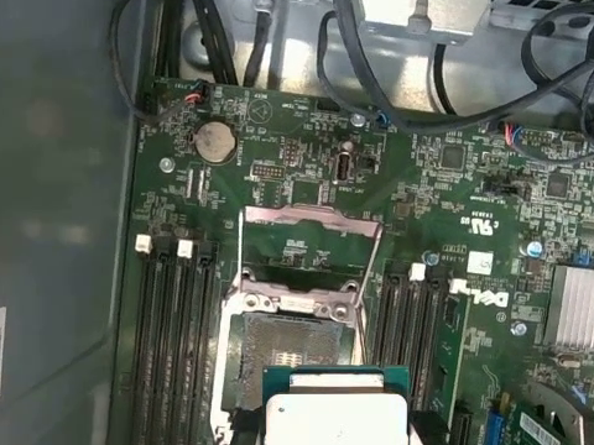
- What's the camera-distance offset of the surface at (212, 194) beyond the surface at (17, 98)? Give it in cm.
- around 10.8 cm
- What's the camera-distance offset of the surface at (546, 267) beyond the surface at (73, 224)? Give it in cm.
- around 6.1 cm
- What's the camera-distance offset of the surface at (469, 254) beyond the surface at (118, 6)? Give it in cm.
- around 4.5 cm
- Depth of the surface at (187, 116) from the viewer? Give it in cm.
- around 25.7 cm
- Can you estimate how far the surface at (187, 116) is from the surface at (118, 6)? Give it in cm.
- around 6.1 cm
